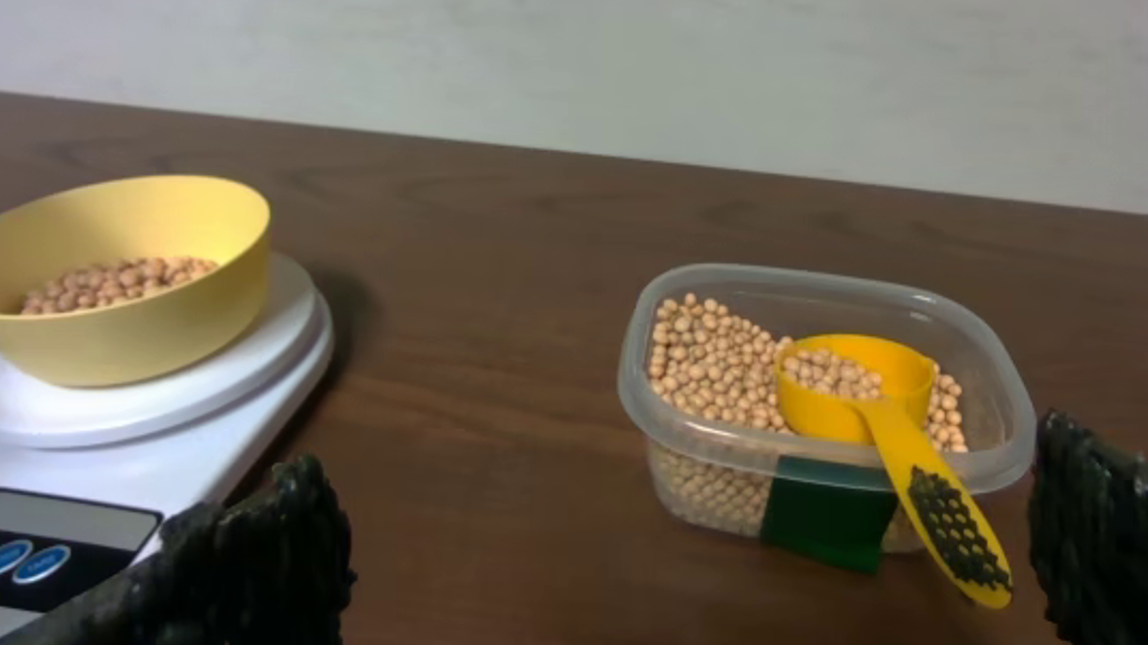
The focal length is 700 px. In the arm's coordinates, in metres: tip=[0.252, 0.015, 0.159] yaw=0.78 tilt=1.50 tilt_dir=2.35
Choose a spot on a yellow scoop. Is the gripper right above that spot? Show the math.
Yellow scoop: pixel (872, 423)
Spot straight below the gripper: below the image
Offset right in the image ≈ 0.083 m
Offset up in the image ≈ 0.125 m
Image right, in the arm's axes = (cos(yaw), sin(yaw)) = (cos(0.78), sin(0.78)) = (0.711, 0.703)
Image up, in the arm's axes = (-sin(yaw), cos(yaw)) = (-0.703, 0.711)
Move = offset right × image right + offset up × image up = 0.083 × (0.711, 0.703) + 0.125 × (-0.703, 0.711) = (-0.029, 0.147) m
Goal = tip + move = (0.252, 0.015) + (-0.029, 0.147) = (0.223, 0.162) m
Length of the move = √((-0.029)² + 0.147²) = 0.150 m
Lined up (within 0.02 m)? 0.150 ≥ 0.02, so no
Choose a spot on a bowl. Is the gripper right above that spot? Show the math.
Bowl: pixel (163, 215)
Spot straight below the gripper: below the image
Offset right in the image ≈ -0.245 m
Offset up in the image ≈ 0.245 m
Image right, in the arm's axes = (cos(yaw), sin(yaw)) = (cos(0.78), sin(0.78)) = (0.711, 0.703)
Image up, in the arm's axes = (-sin(yaw), cos(yaw)) = (-0.703, 0.711)
Move = offset right × image right + offset up × image up = -0.245 × (0.711, 0.703) + 0.245 × (-0.703, 0.711) = (-0.346, 0.002) m
Goal = tip + move = (0.252, 0.015) + (-0.346, 0.002) = (-0.094, 0.017) m
Length of the move = √((-0.346)² + 0.002²) = 0.346 m
Lined up (within 0.02 m)? 0.346 ≥ 0.02, so no
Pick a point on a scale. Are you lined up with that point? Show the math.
Scale: pixel (106, 457)
Spot straight below the gripper: below the image
Offset right in the image ≈ -0.209 m
Offset up in the image ≈ 0.134 m
Image right, in the arm's axes = (cos(yaw), sin(yaw)) = (cos(0.78), sin(0.78)) = (0.711, 0.703)
Image up, in the arm's axes = (-sin(yaw), cos(yaw)) = (-0.703, 0.711)
Move = offset right × image right + offset up × image up = -0.209 × (0.711, 0.703) + 0.134 × (-0.703, 0.711) = (-0.243, -0.052) m
Goal = tip + move = (0.252, 0.015) + (-0.243, -0.052) = (0.009, -0.037) m
Length of the move = √((-0.243)² + (-0.052)²) = 0.249 m
Lined up (within 0.02 m)? 0.249 ≥ 0.02, so no
